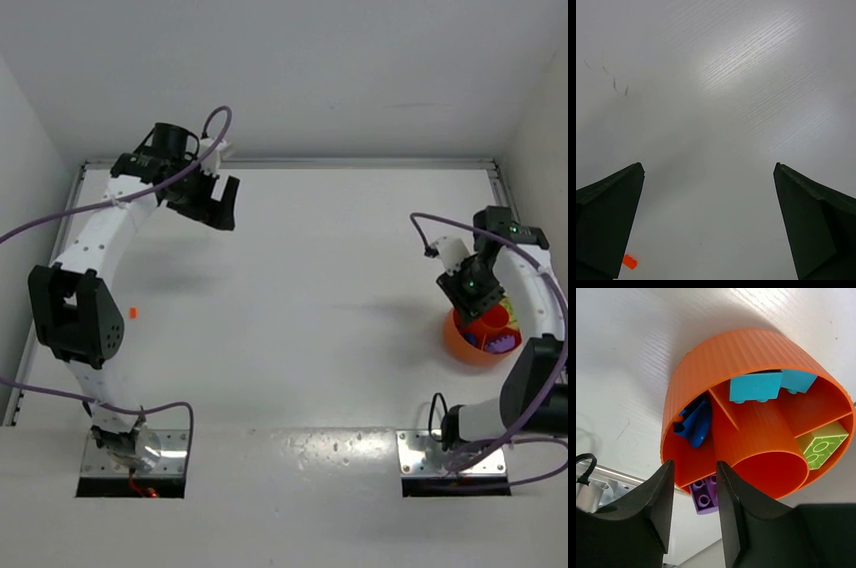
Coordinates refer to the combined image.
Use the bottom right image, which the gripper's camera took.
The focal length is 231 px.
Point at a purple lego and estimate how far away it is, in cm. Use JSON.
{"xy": [706, 493], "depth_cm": 20.0}
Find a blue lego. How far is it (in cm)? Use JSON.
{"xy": [695, 422], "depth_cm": 21.8}
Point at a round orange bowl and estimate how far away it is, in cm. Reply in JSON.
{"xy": [742, 354], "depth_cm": 15.0}
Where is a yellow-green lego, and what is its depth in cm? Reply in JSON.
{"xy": [823, 444], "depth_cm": 18.3}
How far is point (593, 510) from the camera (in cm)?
30.2
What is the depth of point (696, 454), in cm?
21.4
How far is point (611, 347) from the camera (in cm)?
20.9
